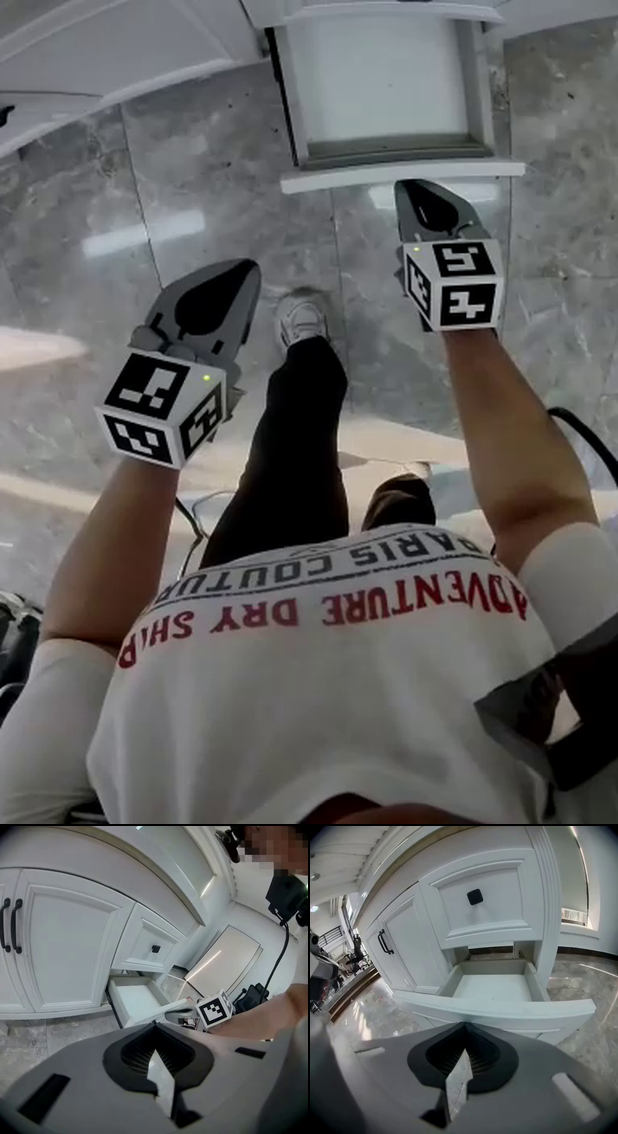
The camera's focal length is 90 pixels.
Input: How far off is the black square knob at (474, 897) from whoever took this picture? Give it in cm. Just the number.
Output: 15.7
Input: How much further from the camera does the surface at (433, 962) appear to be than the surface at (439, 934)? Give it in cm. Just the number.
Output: 8.2
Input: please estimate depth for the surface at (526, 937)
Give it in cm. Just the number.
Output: 17.9
